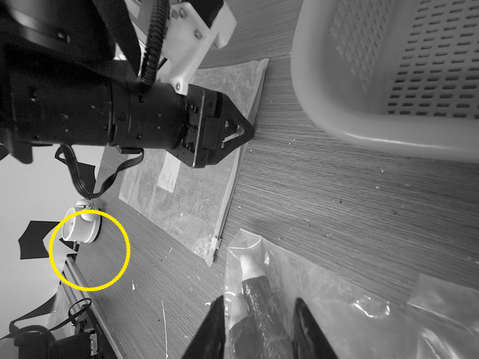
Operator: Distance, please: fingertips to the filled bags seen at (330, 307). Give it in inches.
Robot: 4.7
